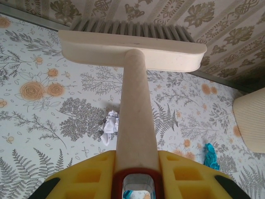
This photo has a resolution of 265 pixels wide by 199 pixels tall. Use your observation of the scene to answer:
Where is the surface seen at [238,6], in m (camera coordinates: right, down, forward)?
(0.229, -0.203, 0.349)

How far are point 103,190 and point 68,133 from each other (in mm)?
291

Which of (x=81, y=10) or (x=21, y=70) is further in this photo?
(x=81, y=10)

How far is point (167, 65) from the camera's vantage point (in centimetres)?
16.4

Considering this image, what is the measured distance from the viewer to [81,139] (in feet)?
1.068

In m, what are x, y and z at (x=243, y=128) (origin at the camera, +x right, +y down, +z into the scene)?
(0.371, 0.098, 0.541)

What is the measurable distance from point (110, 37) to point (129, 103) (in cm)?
8.3

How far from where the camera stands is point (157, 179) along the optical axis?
67mm

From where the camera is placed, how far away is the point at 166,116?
436 mm

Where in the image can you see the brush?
(132, 49)

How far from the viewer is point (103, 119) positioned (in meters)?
0.359

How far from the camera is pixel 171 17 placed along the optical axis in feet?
1.249

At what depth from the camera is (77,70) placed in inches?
14.47

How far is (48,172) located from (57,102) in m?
0.131

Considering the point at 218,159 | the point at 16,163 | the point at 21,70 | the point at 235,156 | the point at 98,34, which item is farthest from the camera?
the point at 235,156

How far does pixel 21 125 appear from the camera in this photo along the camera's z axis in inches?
11.35

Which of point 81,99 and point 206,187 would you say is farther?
point 81,99

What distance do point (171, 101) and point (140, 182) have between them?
0.405m
